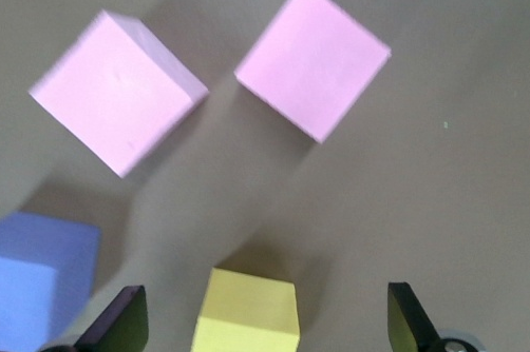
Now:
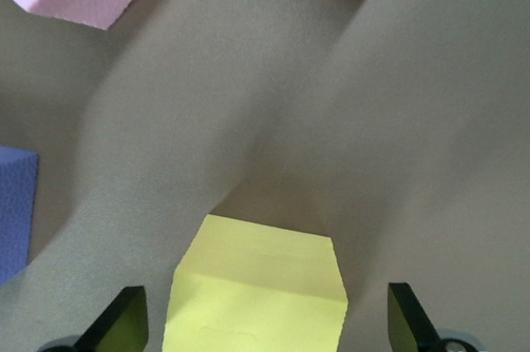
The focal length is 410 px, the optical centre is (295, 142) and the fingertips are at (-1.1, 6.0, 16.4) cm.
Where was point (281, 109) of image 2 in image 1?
[264, 202]
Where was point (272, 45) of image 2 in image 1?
[259, 163]
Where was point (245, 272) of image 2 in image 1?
[240, 316]
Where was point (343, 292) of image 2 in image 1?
[297, 328]
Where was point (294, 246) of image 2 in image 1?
[269, 293]
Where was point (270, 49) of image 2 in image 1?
[257, 165]
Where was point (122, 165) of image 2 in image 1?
[157, 236]
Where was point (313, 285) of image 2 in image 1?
[279, 323]
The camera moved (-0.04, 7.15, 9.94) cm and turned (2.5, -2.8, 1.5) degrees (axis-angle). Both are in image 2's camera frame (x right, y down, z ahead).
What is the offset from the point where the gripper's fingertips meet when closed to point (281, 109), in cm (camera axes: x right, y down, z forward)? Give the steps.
In image 1: (264, 202)
Lens distortion: small
With the camera's turn undone = (264, 202) rotated by (-2.5, 2.8, -1.5) degrees = (286, 221)
Disparity in y = 221 − 109 = 112 px
Pixels from centre = 221 − 142 = 79 px
Depth = (focal length × move down − pixels from centre × move ahead) / disparity = (410 × 7.15 − 79 × 9.94) / 112 = (2931.5 − 785.26) / 112 = 2146.24 / 112 = 19.2 cm
Right of the camera = (x − centre x) × depth / focal length = (281 − 295) × 19.2 / 410 = -0.7 cm
Down from the camera = (y − centre y) × depth / focal length = (109 − 142) × 19.2 / 410 = -1.5 cm
Offset = (right, down, depth) − fingertips = (-0.7, -1.5, 19.2) − (-1.1, 6.0, 16.4) = (0.4, -7.5, 2.8) cm
Between the fingers? no
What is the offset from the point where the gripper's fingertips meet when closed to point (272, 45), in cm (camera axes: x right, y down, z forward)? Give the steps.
In image 1: (259, 163)
Lens distortion: small
With the camera's turn undone = (259, 163) rotated by (-2.5, 2.8, -1.5) degrees = (280, 182)
Disparity in y = 182 − 45 = 137 px
Pixels from centre = 182 − 142 = 40 px
Depth = (focal length × move down − pixels from centre × move ahead) / disparity = (410 × 7.15 − 40 × 9.94) / 137 = (2931.5 − 397.6) / 137 = 2533.9 / 137 = 18.5 cm
Right of the camera = (x − centre x) × depth / focal length = (272 − 295) × 18.5 / 410 = -1.0 cm
Down from the camera = (y − centre y) × depth / focal length = (45 − 142) × 18.5 / 410 = -4.4 cm
Offset = (right, down, depth) − fingertips = (-1.0, -4.4, 18.5) − (-1.1, 6.0, 16.4) = (0.1, -10.4, 2.1) cm
Between the fingers? no
